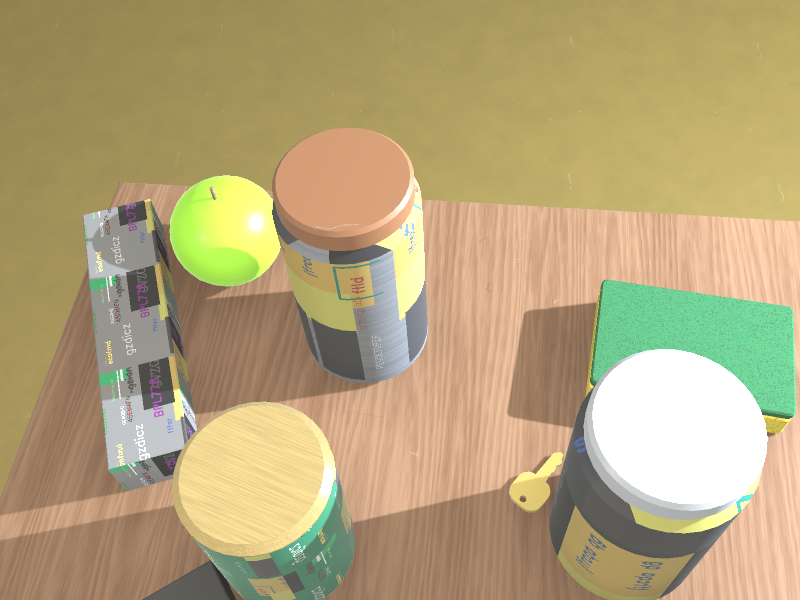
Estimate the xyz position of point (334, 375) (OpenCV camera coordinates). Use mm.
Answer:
(-40, 46, 532)

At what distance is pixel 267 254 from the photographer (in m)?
0.549

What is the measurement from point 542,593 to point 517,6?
1644mm

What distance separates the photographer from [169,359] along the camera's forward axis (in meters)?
0.512

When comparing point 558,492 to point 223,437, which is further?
point 558,492

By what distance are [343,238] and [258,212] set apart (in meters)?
0.145

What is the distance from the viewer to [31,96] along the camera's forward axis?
5.951 ft

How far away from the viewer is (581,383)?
52.8cm

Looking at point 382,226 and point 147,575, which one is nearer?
point 382,226

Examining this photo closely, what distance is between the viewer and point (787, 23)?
1.816 m

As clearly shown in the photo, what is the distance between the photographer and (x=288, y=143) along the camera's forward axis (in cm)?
170.4

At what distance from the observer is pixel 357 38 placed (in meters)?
1.859

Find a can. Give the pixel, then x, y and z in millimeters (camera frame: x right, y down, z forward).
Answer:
[266, 502], at (-59, 89, 383)

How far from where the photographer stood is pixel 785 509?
480 mm

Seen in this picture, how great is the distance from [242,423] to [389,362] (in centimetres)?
13.1

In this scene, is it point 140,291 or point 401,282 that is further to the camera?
point 140,291

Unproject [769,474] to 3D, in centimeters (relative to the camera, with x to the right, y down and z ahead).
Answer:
(21.0, 9.9, 49.1)

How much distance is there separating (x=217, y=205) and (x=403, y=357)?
148 millimetres
